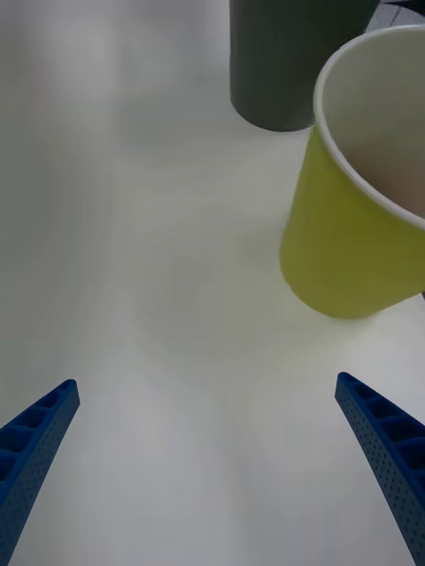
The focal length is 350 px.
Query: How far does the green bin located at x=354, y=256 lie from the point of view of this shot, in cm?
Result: around 28.3 centimetres
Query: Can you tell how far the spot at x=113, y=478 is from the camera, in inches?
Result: around 13.7 inches
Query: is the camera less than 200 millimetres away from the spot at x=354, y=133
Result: no
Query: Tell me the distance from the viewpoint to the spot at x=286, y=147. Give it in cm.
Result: around 54.0 centimetres
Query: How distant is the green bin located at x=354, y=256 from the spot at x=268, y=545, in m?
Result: around 0.286 metres
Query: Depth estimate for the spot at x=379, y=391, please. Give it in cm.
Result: around 39.2 centimetres
